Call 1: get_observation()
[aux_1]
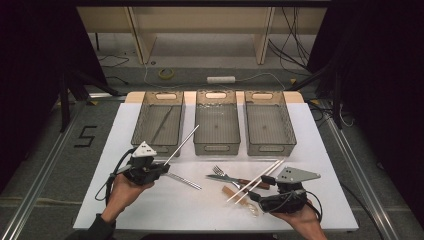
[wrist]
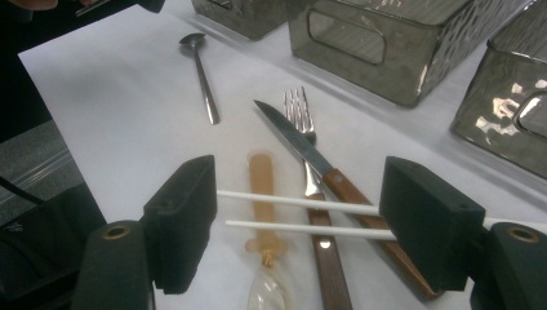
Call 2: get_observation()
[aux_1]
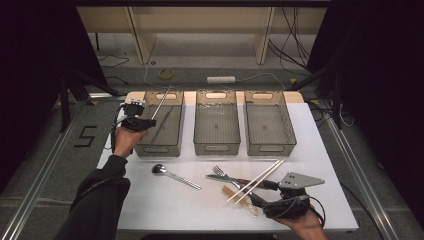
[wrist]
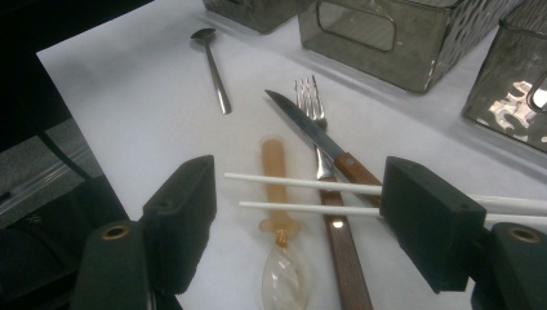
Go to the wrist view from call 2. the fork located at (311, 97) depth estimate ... 26.7 cm
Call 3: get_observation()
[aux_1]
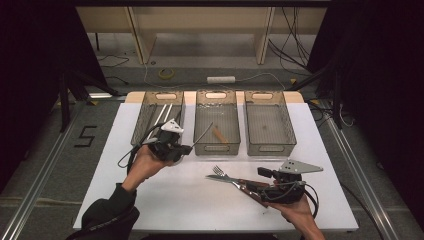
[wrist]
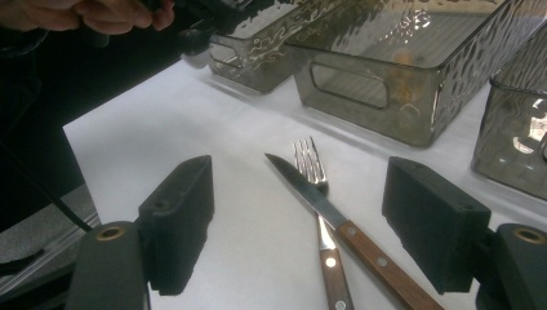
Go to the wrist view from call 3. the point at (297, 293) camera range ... 18.3 cm
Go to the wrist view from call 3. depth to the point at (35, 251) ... 126.5 cm
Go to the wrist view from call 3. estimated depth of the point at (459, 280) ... 7.3 cm
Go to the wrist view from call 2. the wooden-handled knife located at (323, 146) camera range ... 21.9 cm
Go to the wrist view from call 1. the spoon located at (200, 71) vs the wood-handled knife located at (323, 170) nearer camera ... the wood-handled knife
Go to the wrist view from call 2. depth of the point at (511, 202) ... 17.5 cm
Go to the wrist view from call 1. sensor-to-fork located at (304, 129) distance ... 24.5 cm
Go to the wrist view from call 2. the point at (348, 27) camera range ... 25.5 cm
